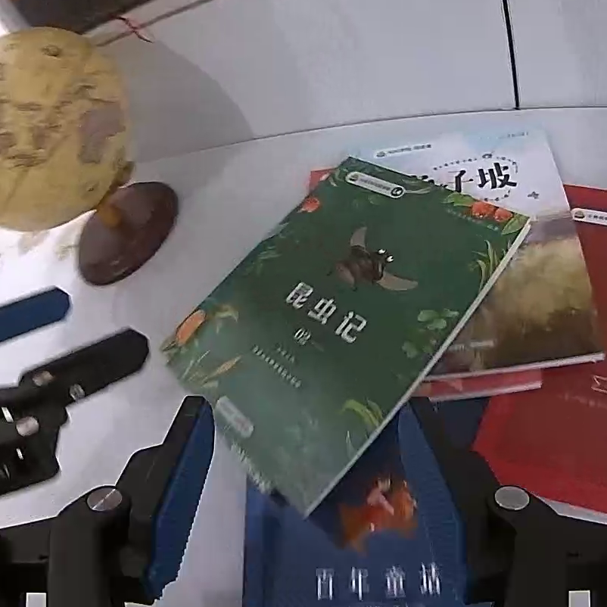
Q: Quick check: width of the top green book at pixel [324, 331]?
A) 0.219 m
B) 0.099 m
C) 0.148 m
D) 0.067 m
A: A
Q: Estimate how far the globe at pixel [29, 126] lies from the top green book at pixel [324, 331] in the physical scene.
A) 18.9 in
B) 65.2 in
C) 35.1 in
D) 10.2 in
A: D
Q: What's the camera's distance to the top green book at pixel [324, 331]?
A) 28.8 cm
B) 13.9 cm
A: A
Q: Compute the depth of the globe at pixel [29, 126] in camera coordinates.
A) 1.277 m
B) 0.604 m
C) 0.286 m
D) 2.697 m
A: C
